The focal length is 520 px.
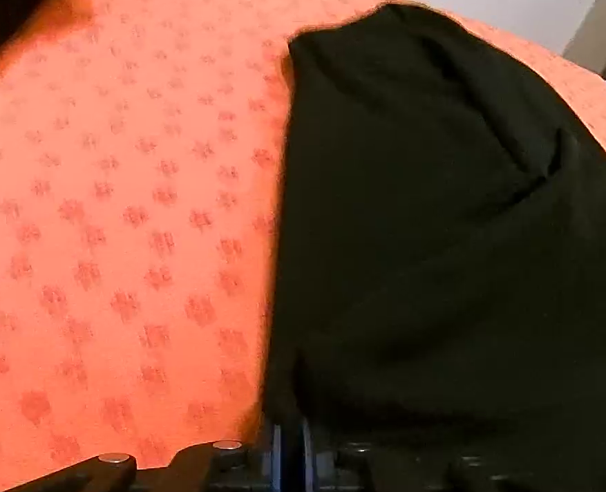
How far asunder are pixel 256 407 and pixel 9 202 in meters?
0.133

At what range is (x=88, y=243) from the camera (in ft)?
0.626

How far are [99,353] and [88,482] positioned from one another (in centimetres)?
9.3

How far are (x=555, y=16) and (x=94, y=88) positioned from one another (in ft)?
7.044

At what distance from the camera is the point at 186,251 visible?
0.201 metres

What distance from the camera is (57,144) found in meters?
0.219

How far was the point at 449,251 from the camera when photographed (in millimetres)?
211

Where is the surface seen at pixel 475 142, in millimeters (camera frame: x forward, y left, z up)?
(287, -100, 61)

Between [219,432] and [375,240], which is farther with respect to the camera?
[375,240]

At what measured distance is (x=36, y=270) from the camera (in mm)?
177

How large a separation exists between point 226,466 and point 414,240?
15.2cm

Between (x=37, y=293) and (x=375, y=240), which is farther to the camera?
(x=375, y=240)

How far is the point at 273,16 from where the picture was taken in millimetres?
350

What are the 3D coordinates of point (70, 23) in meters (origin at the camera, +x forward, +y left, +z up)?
(0.287, 0.148, 0.146)

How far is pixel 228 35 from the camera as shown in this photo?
315 millimetres

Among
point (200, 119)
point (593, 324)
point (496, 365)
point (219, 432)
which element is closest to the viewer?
point (219, 432)

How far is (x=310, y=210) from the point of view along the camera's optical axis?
0.223 metres

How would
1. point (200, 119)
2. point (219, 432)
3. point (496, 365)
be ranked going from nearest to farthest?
point (219, 432) < point (496, 365) < point (200, 119)

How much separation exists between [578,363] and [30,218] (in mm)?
243

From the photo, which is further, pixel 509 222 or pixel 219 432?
pixel 509 222

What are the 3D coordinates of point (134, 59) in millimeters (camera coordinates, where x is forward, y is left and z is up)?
(275, 97, 109)

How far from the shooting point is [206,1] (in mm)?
342

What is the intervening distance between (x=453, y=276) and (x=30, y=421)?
0.165m
